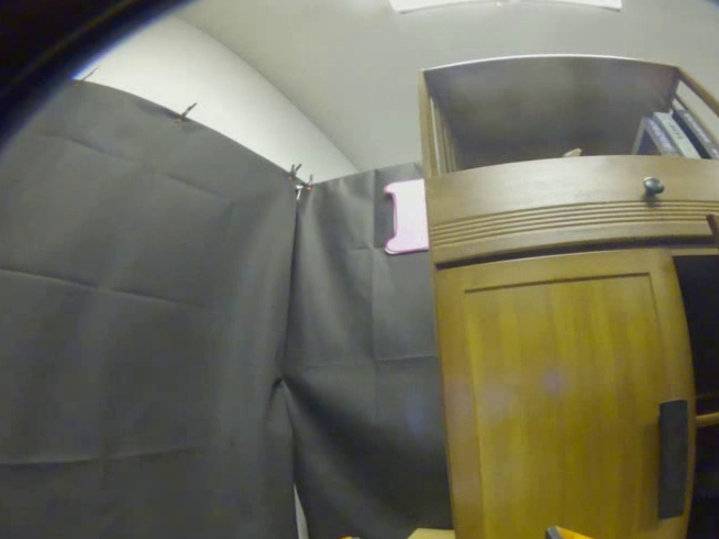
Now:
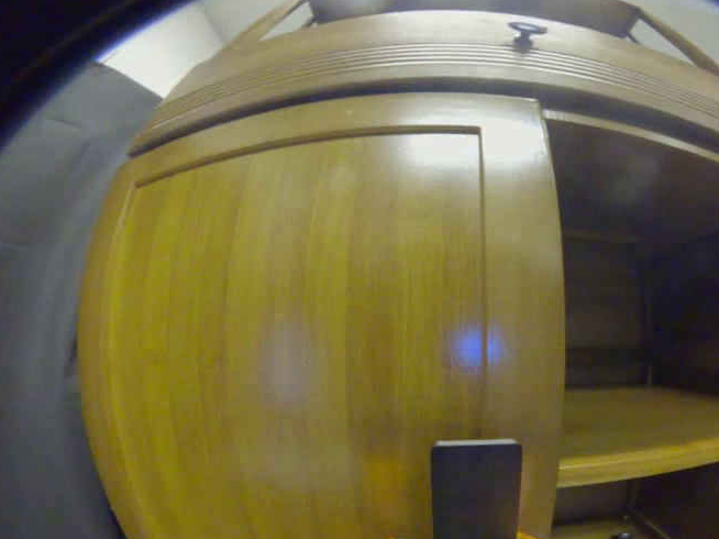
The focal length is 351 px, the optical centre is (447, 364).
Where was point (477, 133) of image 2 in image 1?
[648, 275]
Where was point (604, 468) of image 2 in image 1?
[713, 419]
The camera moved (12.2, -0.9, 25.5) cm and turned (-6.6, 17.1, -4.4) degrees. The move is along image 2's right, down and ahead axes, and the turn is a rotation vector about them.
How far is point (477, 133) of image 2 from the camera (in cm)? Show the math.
Match in image 1: (648, 275)
Lens distortion: too large to triangulate
Estimated depth ≈ 14.0 cm
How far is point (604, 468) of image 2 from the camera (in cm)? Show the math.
Match in image 1: (713, 419)
Lens distortion: too large to triangulate
Estimated depth ≈ 16.3 cm
